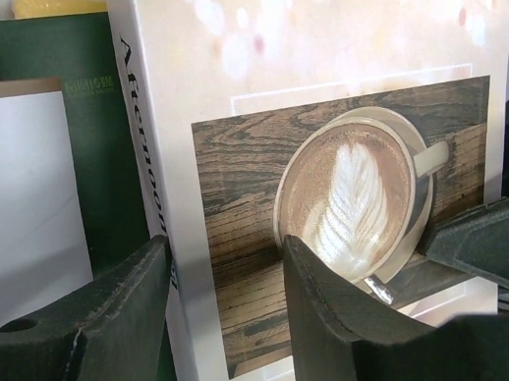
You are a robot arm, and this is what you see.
Input: In image pixel coordinates, with x growing rightward, does the yellow book at (29,6) have a larger x value than the white book at (269,40)?
Output: no
Input: Would the green book at (41,47) have to move leftward in the image to sit directly above or below the white book at (269,40)?
Output: no
Input: Stitching this image onto the left end of a panorama, would the yellow book at (29,6) sit nearer the stitch line than the far edge?
Output: no
Input: If a crop mistakenly cut the green book at (41,47) out of the photo, which half was kept, right or left?
Output: right
